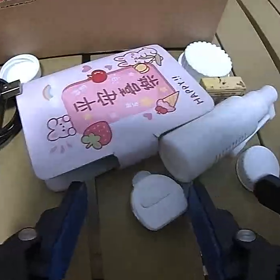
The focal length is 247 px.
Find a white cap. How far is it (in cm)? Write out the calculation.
Position in the image: (157, 205)
Edges: (132, 212), (176, 182)
Apparent span = sqrt((176 - 132)^2 + (212 - 182)^2) = 53 px
Physical span ≈ 2.7 cm
Distance = focal length * physical span / apparent span = 247 * 2.7 / 53 = 12.6 cm
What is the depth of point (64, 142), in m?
0.120
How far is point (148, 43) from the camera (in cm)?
17.8
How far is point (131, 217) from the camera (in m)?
0.124
